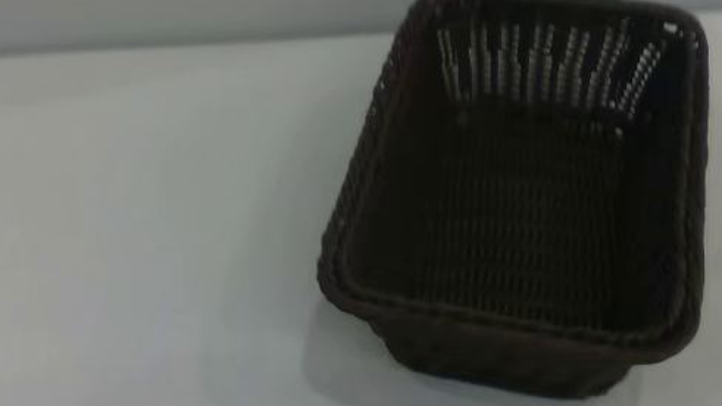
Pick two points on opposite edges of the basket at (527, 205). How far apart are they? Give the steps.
True size ≈ 19.8 cm
Edges: (349, 166), (703, 213)
Size in the image = √((703 - 349)² + (213 - 166)²) = 357 px
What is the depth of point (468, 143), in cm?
65.3
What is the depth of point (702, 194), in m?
0.500
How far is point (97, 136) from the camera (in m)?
0.674
